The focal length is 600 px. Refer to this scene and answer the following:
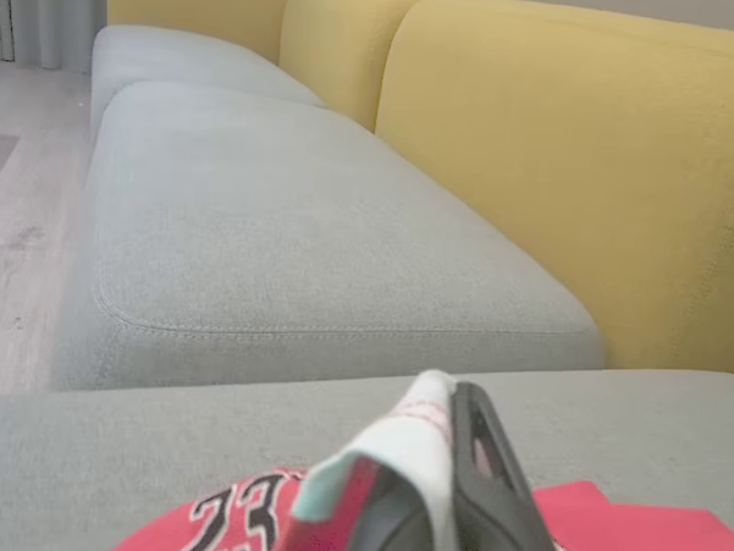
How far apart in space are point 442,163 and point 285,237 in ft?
2.127

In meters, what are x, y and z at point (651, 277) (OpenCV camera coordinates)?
(0.342, 0.001, 0.685)

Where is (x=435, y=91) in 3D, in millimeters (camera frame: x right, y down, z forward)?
(146, -379, 1282)

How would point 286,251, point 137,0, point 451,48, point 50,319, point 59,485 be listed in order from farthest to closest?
point 137,0 → point 451,48 → point 50,319 → point 286,251 → point 59,485

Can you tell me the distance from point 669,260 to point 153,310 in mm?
552

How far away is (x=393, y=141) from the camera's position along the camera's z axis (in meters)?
1.469

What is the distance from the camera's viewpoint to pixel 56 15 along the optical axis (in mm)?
3210

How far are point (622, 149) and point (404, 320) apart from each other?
0.396 m

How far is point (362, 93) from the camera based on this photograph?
5.452ft

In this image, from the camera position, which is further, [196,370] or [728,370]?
[728,370]

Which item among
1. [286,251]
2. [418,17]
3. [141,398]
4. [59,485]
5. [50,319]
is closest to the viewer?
[59,485]

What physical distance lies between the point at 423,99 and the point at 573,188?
589mm

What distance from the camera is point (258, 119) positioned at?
1.134 meters

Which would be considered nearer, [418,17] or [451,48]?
[451,48]

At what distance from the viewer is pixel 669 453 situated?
0.363 meters

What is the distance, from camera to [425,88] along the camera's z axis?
52.38 inches

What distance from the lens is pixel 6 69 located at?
3026 mm

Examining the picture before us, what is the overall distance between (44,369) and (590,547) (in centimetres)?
97.3

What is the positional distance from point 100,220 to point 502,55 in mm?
706

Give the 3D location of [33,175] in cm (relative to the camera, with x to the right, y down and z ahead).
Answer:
(-89.0, -26.3, 176.2)

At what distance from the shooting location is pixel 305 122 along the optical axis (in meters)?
1.243

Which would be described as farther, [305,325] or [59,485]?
[305,325]

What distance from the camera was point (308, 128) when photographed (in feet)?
3.846
